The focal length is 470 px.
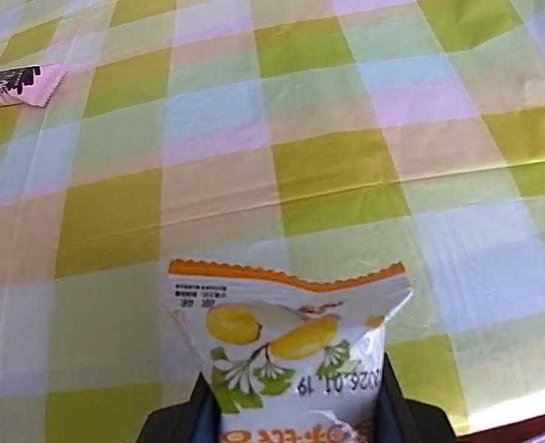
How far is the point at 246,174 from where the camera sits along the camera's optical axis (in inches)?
8.89

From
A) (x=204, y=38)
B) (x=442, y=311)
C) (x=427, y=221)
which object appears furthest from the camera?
(x=204, y=38)

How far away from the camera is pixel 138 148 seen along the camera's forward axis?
0.813 feet

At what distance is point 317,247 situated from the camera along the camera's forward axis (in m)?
0.198

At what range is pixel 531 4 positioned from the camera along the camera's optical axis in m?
0.229

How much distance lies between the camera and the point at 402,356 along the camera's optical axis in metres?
0.166

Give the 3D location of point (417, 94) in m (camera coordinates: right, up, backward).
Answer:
(0.079, 0.071, -0.243)

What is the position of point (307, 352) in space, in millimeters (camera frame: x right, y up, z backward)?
(7, -28, -95)

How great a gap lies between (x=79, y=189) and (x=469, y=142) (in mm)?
207

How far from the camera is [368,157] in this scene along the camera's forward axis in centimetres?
22.1

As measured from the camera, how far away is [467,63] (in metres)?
0.250

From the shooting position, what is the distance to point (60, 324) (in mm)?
194

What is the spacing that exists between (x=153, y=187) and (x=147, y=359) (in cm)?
8.9

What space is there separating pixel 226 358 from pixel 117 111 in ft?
0.710

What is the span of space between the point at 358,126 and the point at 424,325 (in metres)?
0.110

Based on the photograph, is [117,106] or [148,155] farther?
[117,106]

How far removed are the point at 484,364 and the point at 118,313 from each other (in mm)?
153

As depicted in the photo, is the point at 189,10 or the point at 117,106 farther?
the point at 189,10

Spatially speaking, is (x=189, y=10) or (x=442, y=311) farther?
(x=189, y=10)

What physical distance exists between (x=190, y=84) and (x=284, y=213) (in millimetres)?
116

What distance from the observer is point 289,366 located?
95 millimetres

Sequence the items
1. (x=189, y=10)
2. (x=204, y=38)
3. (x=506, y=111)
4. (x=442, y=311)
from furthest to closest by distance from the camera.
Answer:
(x=189, y=10)
(x=204, y=38)
(x=506, y=111)
(x=442, y=311)

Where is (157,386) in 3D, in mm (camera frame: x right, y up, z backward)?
(-46, -65, -172)
